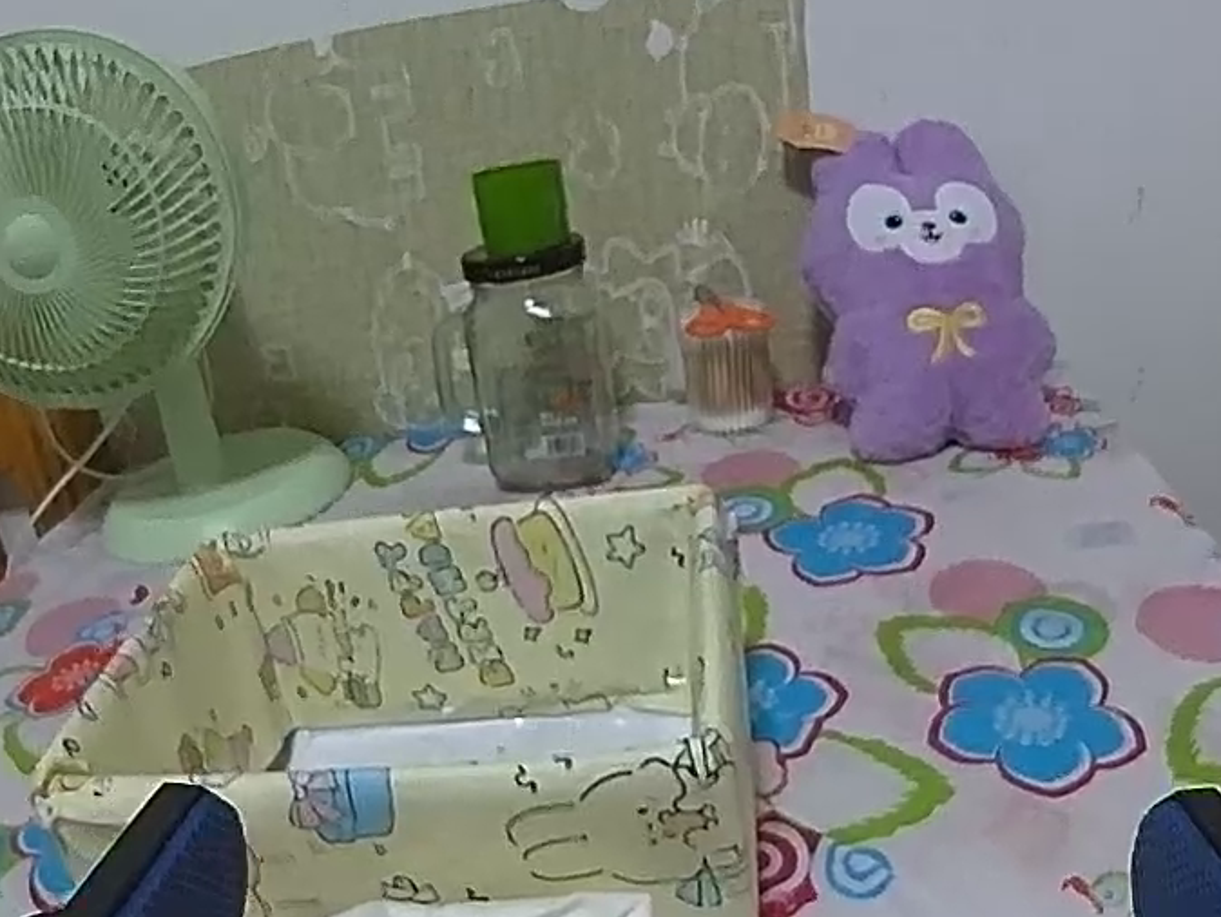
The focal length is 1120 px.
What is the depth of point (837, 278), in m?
0.654
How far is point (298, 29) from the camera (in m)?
0.680
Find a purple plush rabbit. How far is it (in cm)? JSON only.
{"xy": [942, 350], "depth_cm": 61.7}
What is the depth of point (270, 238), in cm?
73.8
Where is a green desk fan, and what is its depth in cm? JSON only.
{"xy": [66, 211], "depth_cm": 49.9}
